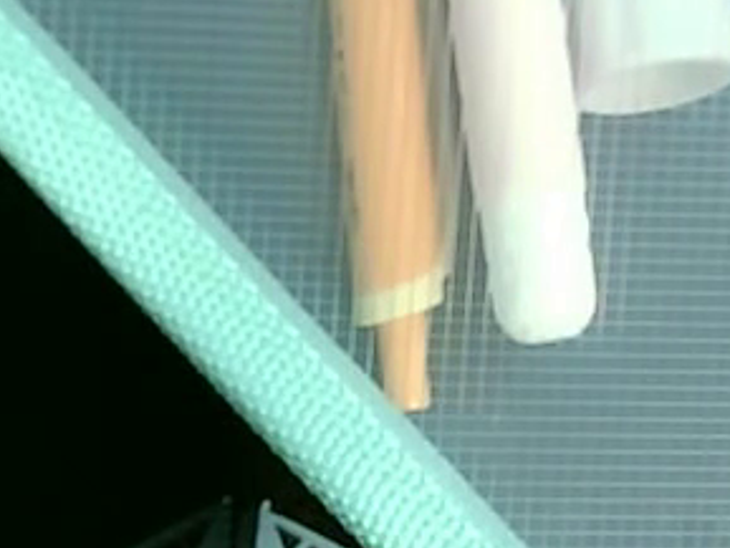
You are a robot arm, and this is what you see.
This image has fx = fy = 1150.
the orange pencil at pixel x=380, y=71 observed depth	138mm
Euclidean distance the spot at pixel x=690, y=491 to the orange pencil at pixel x=380, y=71	63mm
the spot at pixel x=36, y=516 z-depth	132mm
the spot at pixel x=713, y=281 camera range	142mm
direct distance the spot at pixel x=36, y=516–the spot at pixel x=251, y=137	51mm
direct distance the spot at pixel x=89, y=329–the spot at pixel x=713, y=281	76mm
